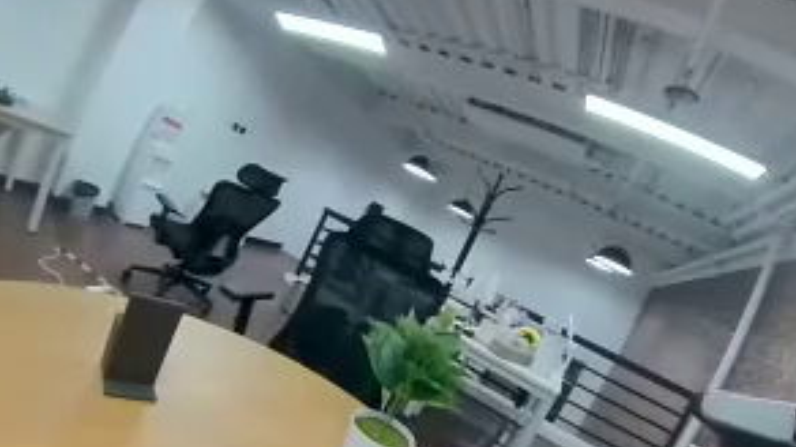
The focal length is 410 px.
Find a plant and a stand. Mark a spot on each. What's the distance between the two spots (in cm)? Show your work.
Plant: at (415, 372), depth: about 58.7 cm
Stand: at (137, 342), depth: about 52.5 cm
Difference in the image plane: about 40.8 cm
Depth difference = 58.7 - 52.5 = 6.2 cm
Total distance = sqrt(difference in the image plane^2 + depth difference^2) = sqrt(40.8^2 + 6.2^2) = 41.3 cm
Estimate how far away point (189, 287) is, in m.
2.706
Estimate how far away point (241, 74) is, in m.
4.351
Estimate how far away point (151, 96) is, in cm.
331.6
